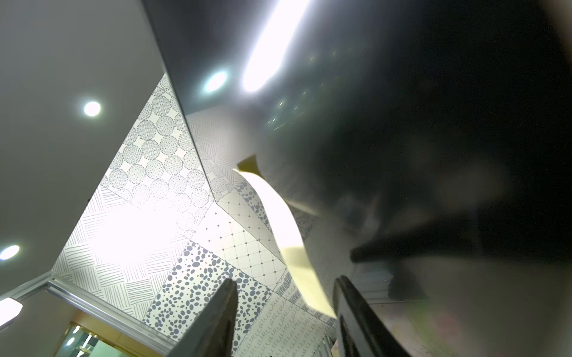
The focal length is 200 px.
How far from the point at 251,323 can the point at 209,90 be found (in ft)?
2.824

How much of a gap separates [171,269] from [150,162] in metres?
0.354

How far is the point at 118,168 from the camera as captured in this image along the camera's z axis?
0.671 metres

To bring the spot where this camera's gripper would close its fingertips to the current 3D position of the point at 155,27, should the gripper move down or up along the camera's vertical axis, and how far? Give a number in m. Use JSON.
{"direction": "up", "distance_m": 0.087}

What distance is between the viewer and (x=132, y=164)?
0.674 m

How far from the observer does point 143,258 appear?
2.283 ft

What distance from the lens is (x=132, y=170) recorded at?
67.5 cm

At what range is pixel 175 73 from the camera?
6.5 cm

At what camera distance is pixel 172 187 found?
27.03 inches

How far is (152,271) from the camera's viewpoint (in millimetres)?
701

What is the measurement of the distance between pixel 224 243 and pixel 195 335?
69.5cm

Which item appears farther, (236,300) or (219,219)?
(219,219)

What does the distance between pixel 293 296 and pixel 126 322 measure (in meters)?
0.582

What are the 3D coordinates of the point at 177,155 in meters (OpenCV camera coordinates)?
(-0.360, -0.063, 0.683)

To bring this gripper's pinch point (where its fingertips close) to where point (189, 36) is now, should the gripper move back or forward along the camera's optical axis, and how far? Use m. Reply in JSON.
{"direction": "back", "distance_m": 0.048}

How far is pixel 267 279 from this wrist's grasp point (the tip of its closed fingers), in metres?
0.703

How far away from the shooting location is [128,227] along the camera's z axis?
2.247 feet

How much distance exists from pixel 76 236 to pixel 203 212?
1.423 feet

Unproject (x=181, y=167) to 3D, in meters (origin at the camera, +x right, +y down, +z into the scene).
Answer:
(-0.348, -0.024, 0.686)

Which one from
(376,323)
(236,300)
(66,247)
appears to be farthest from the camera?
(66,247)

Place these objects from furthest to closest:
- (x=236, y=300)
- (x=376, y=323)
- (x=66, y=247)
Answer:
1. (x=66, y=247)
2. (x=236, y=300)
3. (x=376, y=323)

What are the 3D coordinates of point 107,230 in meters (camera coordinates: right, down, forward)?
(-0.601, 0.176, 0.682)

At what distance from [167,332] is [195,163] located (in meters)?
0.577

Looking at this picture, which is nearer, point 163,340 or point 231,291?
point 231,291

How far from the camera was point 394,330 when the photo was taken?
117 mm

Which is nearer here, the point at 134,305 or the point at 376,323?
the point at 376,323

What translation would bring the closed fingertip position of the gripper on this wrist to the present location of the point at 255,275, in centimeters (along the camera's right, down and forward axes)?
(-10.2, 28.8, 62.8)
